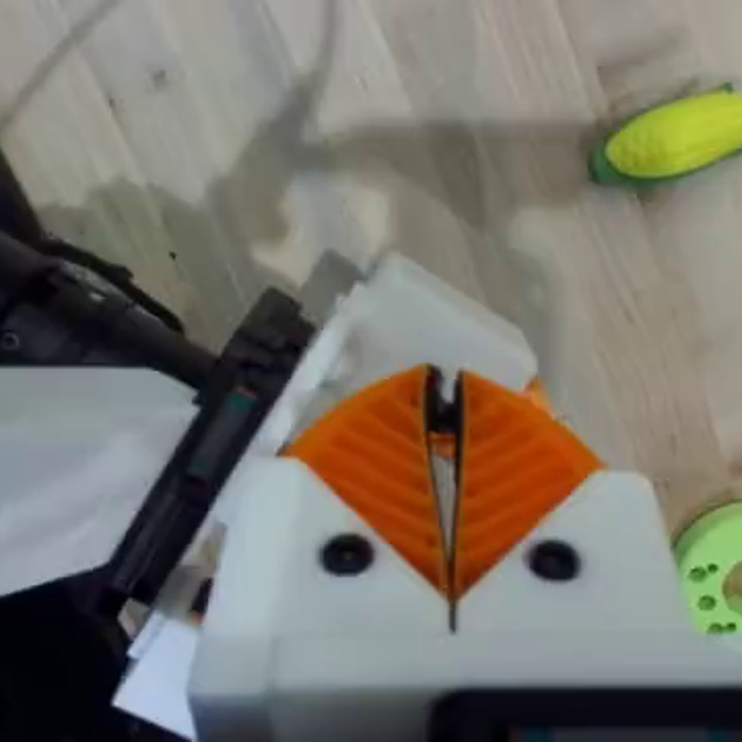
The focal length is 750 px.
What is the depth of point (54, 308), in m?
0.209
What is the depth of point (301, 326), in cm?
22.7
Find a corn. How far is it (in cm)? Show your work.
Location: (683, 135)
Edges: (669, 102), (694, 172)
Size in the image = sqrt((694 - 669)^2 + (172 - 102)^2) = 74 px
True size ≈ 3.5 cm
Distance from the camera = focal length * true size / size in the image = 750 * 3.5 / 74 = 35.5 cm
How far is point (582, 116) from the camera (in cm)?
37.8
